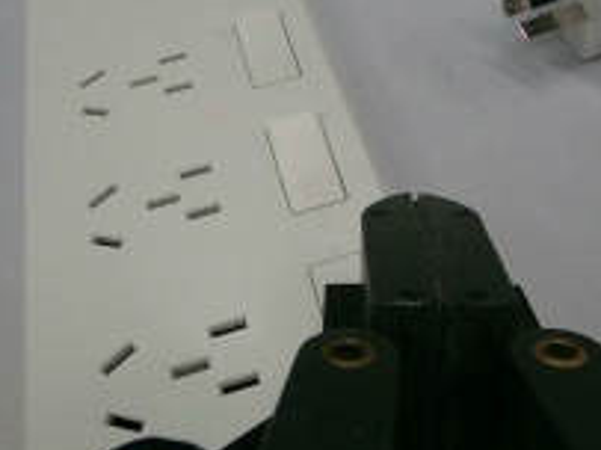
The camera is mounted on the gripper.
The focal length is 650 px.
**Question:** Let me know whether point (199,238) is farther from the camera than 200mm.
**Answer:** no

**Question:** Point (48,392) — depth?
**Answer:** 135mm

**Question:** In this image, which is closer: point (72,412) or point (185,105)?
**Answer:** point (72,412)

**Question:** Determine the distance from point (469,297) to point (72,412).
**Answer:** 90mm

